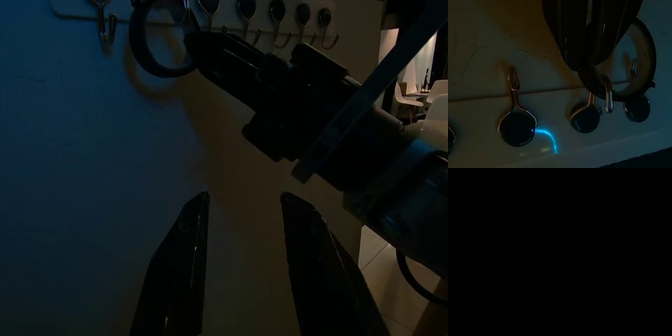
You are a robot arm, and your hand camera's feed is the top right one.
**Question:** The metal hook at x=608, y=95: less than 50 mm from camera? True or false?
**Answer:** false

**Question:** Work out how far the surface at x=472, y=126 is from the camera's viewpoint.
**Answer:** 12.4 cm

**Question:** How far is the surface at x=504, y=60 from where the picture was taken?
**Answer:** 12.9 cm

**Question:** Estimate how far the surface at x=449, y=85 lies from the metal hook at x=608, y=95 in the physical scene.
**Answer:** 8.4 cm

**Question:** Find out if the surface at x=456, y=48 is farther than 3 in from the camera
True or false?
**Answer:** true

